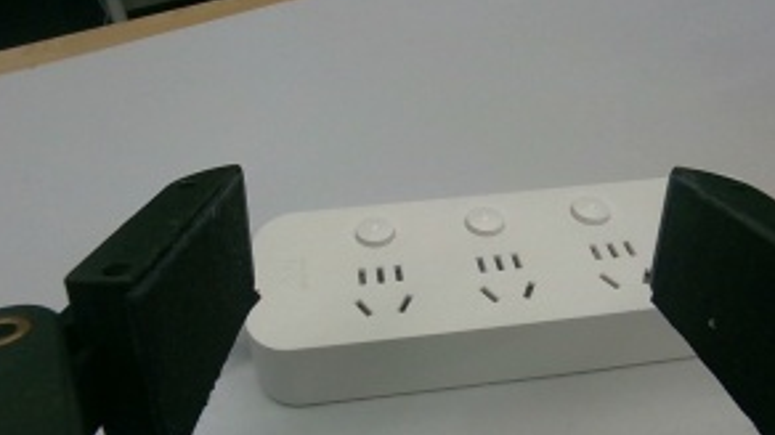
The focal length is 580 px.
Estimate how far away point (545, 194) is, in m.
0.230
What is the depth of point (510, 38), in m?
0.432
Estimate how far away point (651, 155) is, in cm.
30.3
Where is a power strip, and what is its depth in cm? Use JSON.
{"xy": [465, 290], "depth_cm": 19.2}
